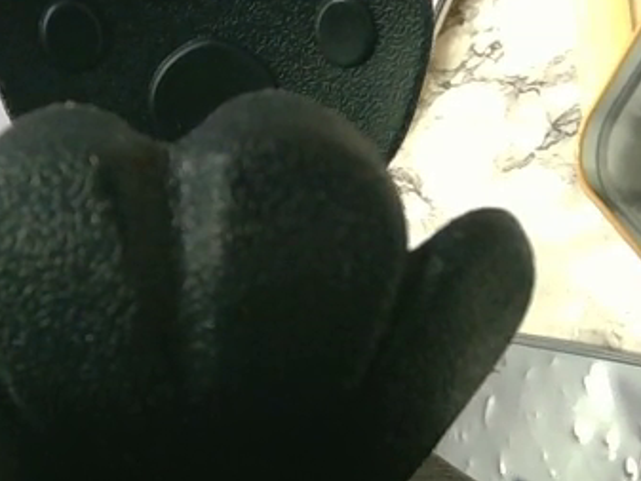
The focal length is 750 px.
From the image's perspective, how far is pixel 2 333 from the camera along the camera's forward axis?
5.4cm

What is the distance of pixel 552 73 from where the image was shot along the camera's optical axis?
335 mm

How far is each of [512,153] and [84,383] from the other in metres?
0.325

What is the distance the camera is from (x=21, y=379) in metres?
0.055

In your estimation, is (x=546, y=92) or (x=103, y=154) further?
(x=546, y=92)

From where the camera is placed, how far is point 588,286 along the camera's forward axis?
310 mm

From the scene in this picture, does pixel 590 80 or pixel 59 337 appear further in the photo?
pixel 590 80

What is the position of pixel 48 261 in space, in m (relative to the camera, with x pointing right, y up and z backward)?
(-0.019, -0.001, -0.052)

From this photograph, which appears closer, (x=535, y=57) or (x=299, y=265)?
(x=299, y=265)

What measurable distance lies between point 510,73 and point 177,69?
30.7cm

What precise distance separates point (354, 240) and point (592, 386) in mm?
275

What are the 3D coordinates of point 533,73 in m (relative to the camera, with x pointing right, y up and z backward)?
(0.096, 0.075, -0.346)

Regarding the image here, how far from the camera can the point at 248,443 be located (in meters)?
0.059

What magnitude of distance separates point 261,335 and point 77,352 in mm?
14

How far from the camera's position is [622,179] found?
0.800ft

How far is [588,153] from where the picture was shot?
24.1 centimetres

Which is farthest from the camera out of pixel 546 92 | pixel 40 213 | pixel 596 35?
pixel 546 92

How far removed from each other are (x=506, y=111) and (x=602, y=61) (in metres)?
0.074

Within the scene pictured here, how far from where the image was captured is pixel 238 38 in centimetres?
8.1

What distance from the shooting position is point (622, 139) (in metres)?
0.244

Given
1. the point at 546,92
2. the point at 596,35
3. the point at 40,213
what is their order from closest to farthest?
the point at 40,213, the point at 596,35, the point at 546,92

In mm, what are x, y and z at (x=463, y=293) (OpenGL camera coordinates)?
(12, -4, -63)
